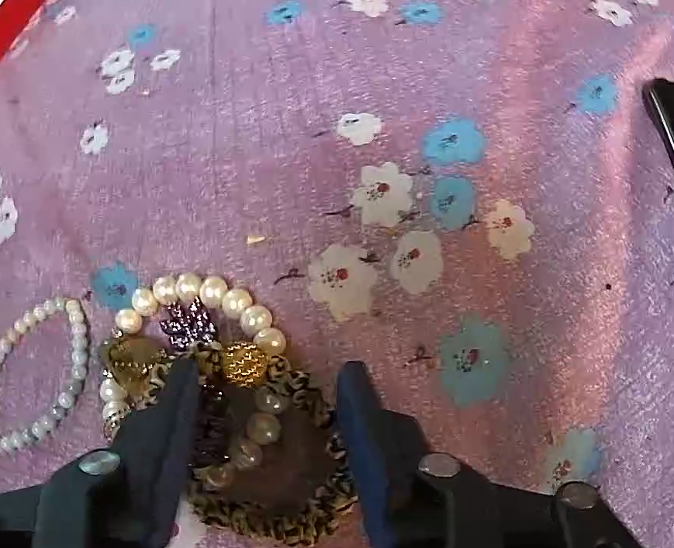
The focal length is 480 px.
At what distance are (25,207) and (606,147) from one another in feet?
0.862

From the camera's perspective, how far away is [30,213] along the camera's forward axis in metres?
0.194

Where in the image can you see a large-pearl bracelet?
(232, 298)

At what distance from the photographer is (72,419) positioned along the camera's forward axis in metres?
0.142

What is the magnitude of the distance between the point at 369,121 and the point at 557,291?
3.89 inches

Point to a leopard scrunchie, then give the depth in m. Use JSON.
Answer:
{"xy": [274, 479], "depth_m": 0.124}

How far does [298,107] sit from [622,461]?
181 mm

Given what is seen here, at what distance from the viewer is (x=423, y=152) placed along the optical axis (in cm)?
17.4

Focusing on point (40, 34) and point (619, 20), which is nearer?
point (619, 20)

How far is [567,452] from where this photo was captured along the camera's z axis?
0.388 feet

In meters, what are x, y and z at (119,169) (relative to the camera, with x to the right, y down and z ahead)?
(-0.098, -0.048, 0.197)

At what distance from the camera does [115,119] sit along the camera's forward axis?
215 mm

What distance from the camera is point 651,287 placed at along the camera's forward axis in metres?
0.134

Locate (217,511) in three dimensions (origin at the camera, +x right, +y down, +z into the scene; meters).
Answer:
(-0.031, 0.068, 0.120)

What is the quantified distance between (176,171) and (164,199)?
0.015m

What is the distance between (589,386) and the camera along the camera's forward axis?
125mm

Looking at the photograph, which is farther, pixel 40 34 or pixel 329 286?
pixel 40 34

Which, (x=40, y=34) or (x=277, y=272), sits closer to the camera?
(x=277, y=272)

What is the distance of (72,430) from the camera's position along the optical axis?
14.0 centimetres
